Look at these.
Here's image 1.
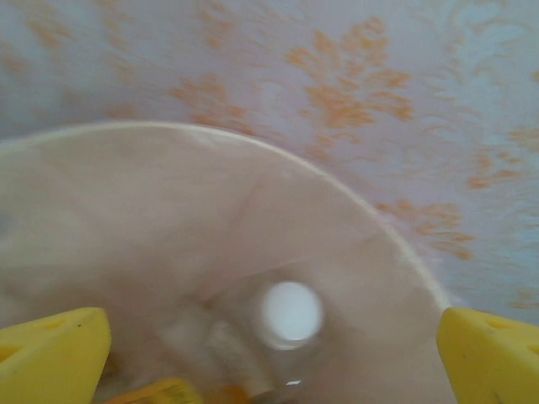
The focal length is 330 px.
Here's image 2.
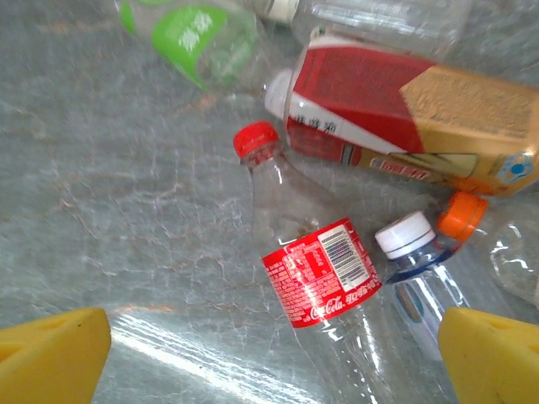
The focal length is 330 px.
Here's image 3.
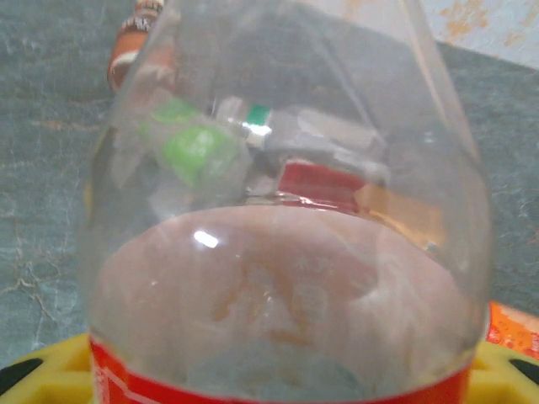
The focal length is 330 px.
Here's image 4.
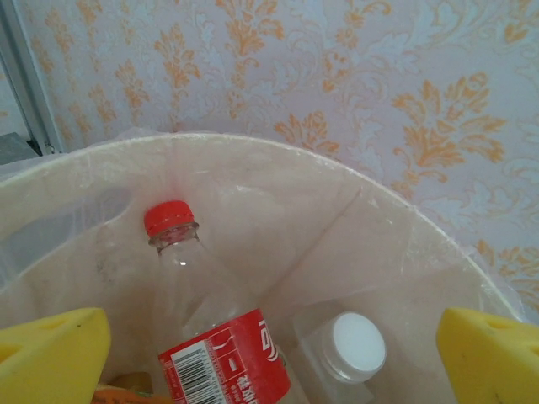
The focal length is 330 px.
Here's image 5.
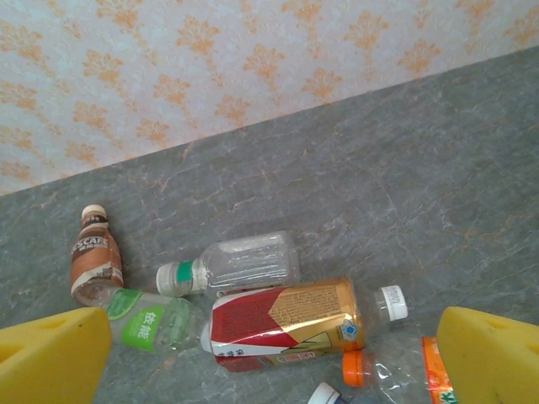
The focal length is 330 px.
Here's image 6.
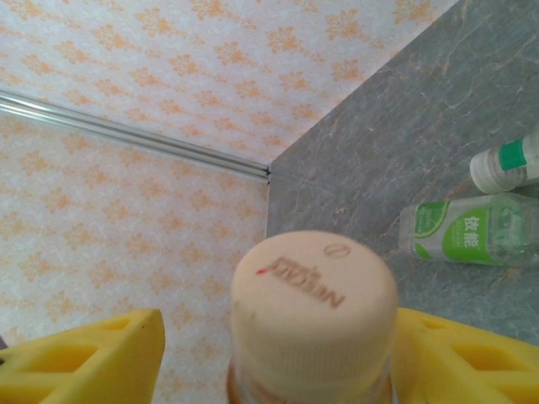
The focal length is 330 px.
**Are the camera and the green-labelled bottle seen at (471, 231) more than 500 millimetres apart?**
no

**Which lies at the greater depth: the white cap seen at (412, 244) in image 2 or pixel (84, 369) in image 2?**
Ranking the white cap seen at (412, 244) in image 2 and pixel (84, 369) in image 2 by depth, the farther comes out as the white cap seen at (412, 244) in image 2.

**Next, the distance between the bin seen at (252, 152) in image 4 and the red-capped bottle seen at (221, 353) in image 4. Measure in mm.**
The straight-line distance between the bin seen at (252, 152) in image 4 and the red-capped bottle seen at (221, 353) in image 4 is 114 millimetres.

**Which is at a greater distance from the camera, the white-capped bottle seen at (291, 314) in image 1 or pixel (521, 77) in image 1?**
Of the white-capped bottle seen at (291, 314) in image 1 and pixel (521, 77) in image 1, the more distant from the viewpoint is the white-capped bottle seen at (291, 314) in image 1.

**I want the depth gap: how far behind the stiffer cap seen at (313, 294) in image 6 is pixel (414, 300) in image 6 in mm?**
Behind the stiffer cap seen at (313, 294) in image 6, at a greater camera distance, sits pixel (414, 300) in image 6, by 320 millimetres.

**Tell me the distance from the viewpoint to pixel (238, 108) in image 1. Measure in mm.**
Relative to the camera, pixel (238, 108) in image 1 sits at a depth of 187 millimetres.

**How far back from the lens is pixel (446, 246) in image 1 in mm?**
Pixel (446, 246) in image 1 is at a depth of 183 millimetres.

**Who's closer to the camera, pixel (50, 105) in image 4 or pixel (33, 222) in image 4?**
Of pixel (50, 105) in image 4 and pixel (33, 222) in image 4, nearest the camera position is pixel (33, 222) in image 4.

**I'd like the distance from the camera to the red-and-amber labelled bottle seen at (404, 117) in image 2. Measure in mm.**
The camera depth at the red-and-amber labelled bottle seen at (404, 117) in image 2 is 175 millimetres.

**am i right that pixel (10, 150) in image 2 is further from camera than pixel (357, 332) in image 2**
yes

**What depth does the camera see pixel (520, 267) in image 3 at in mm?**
Judging by eye, pixel (520, 267) in image 3 is 319 millimetres from the camera.

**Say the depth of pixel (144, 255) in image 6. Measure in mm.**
From the lens, pixel (144, 255) in image 6 is about 754 millimetres away.

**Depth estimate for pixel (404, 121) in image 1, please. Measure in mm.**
The range from the camera to pixel (404, 121) in image 1 is 142 millimetres.

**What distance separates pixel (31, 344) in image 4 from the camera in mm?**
The camera sees pixel (31, 344) in image 4 at a depth of 69 millimetres.

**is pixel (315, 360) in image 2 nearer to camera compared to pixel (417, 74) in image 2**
no

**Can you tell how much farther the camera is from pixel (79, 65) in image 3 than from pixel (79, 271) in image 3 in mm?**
Relative to pixel (79, 271) in image 3, pixel (79, 65) in image 3 is further back by 100 millimetres.

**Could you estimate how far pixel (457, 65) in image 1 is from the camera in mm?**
In camera coordinates, pixel (457, 65) in image 1 has a depth of 117 millimetres.

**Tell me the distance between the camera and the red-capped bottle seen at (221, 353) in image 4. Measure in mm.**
The distance between the camera and the red-capped bottle seen at (221, 353) in image 4 comes out to 163 millimetres.

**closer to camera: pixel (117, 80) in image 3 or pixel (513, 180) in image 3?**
From the camera's viewpoint, the closer of pixel (117, 80) in image 3 and pixel (513, 180) in image 3 is pixel (117, 80) in image 3.

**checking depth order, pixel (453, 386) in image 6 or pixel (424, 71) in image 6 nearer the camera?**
Weighing pixel (453, 386) in image 6 against pixel (424, 71) in image 6 for camera distance, the nearer is pixel (453, 386) in image 6.

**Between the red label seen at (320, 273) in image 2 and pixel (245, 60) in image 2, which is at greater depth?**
Seen from the camera, of the red label seen at (320, 273) in image 2 and pixel (245, 60) in image 2 the further one is pixel (245, 60) in image 2.

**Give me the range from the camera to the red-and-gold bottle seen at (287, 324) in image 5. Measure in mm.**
The photo places the red-and-gold bottle seen at (287, 324) in image 5 at a depth of 292 millimetres.

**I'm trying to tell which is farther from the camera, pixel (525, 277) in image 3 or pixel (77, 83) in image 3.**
Checking pixel (525, 277) in image 3 against pixel (77, 83) in image 3, the farther from the camera turns out to be pixel (77, 83) in image 3.

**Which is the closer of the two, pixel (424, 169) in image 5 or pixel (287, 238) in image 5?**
Of pixel (424, 169) in image 5 and pixel (287, 238) in image 5, the camera is closer to pixel (287, 238) in image 5.

